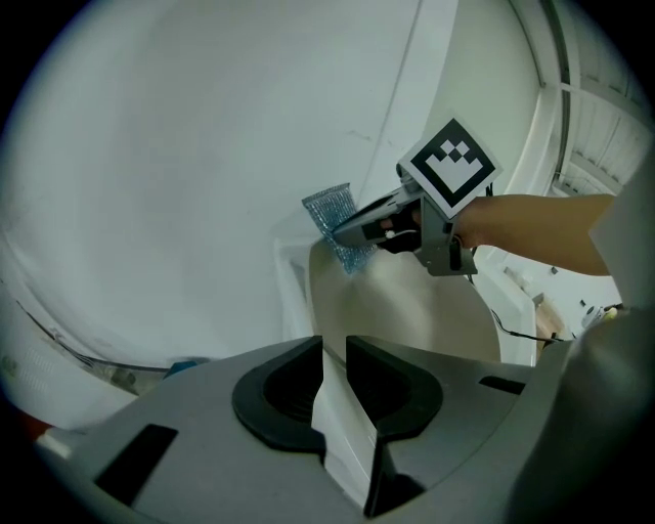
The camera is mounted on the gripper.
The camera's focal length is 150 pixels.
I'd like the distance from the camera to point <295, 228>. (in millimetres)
It's 282 mm away.

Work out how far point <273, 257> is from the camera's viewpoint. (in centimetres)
Point <273, 257> sits about 30.3 cm away.

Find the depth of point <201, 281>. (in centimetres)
About 27.3 cm from the camera.

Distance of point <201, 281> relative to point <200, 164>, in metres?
Looks like 0.233 m.

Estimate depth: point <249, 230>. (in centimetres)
About 25.2 cm.

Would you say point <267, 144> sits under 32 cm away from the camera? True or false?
true

